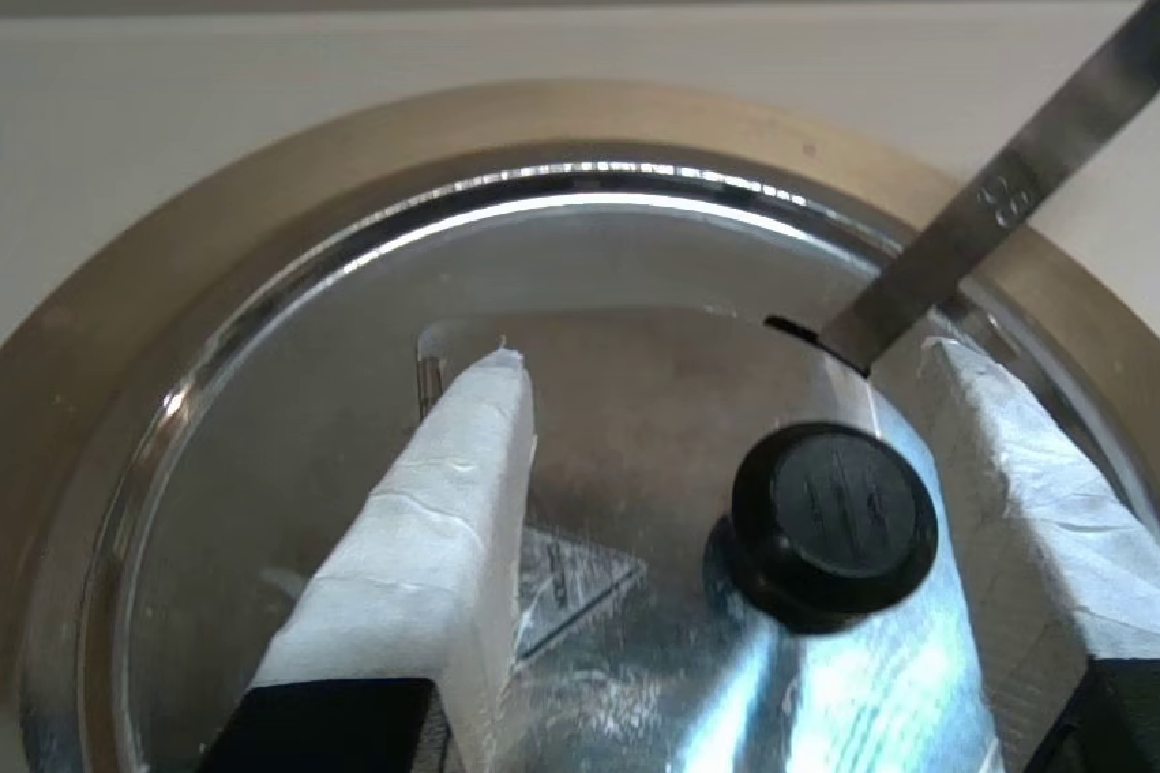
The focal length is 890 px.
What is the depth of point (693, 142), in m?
0.259
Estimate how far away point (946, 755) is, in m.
0.176
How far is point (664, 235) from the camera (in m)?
0.242
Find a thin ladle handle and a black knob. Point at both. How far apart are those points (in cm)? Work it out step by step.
Thin ladle handle: at (1044, 150), depth ~ 18.6 cm
Black knob: at (833, 522), depth ~ 17.7 cm
Gap across the image ~ 9.0 cm
Depth gap = 18.6 - 17.7 = 0.9 cm
Distance = sqrt(gap across the image**2 + depth gap**2) = sqrt(9.0**2 + 0.9**2) = 9.0 cm
